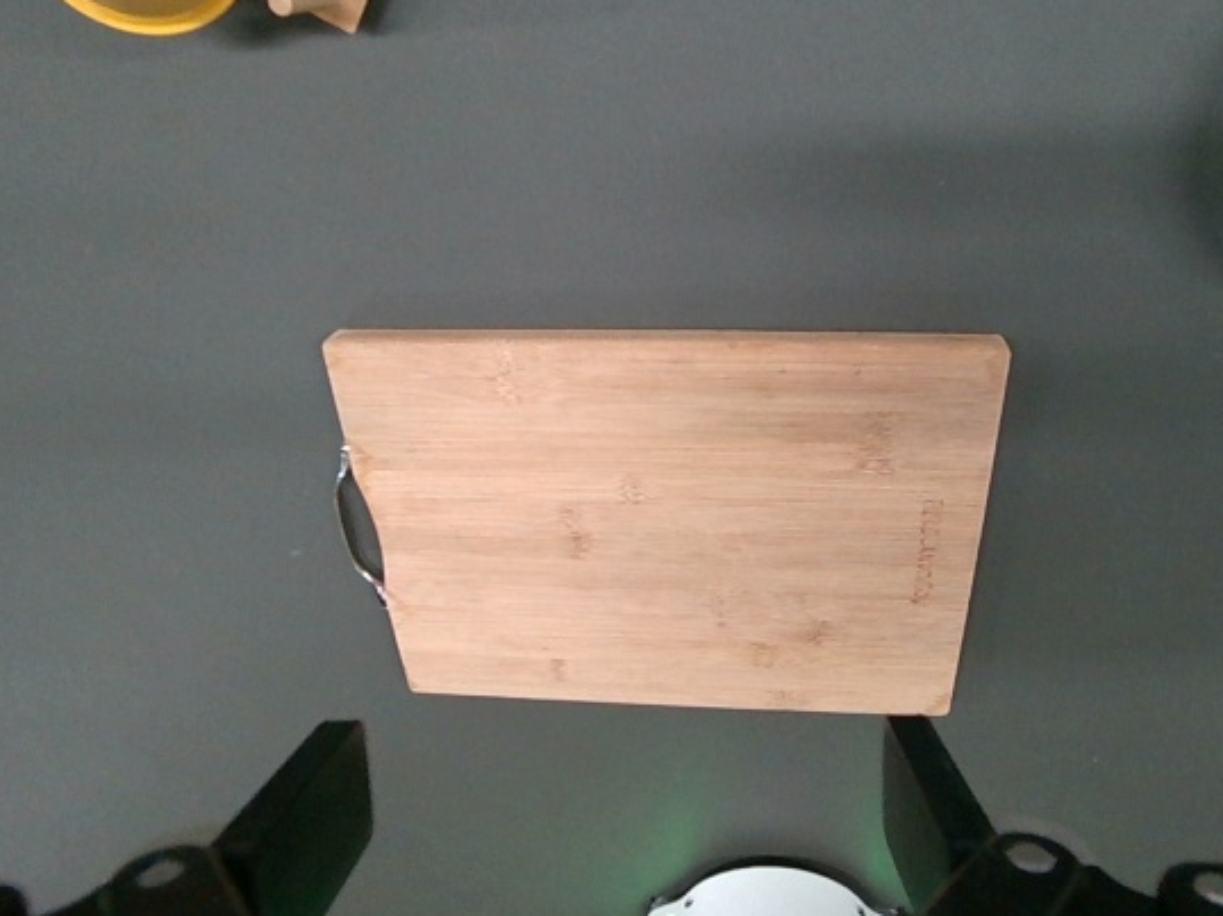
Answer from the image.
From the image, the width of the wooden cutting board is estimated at 32.4 cm.
